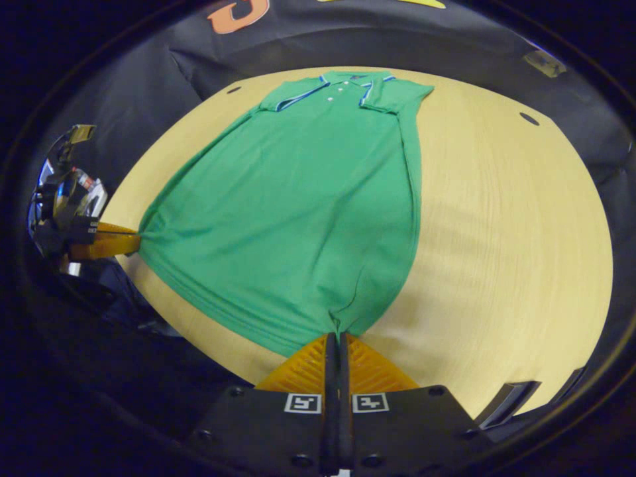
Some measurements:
Seen from the camera, of point column 186, row 336 and point column 516, row 240 the further one is point column 186, row 336.
In camera coordinates, point column 199, row 218 has a depth of 24 cm.
In the real scene, point column 186, row 336 and point column 199, row 218 are separated by 16 cm, point to point.
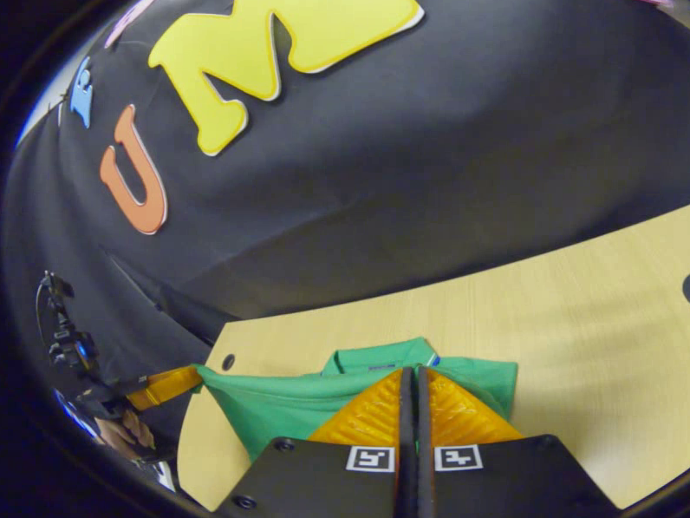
Seen from the camera, of point column 277, row 285 and point column 487, row 220 the further one is point column 277, row 285.
In camera coordinates, point column 210, row 193 has a depth of 41 cm.
In the real scene, point column 277, row 285 and point column 427, row 254 are separated by 30 cm, point to point.
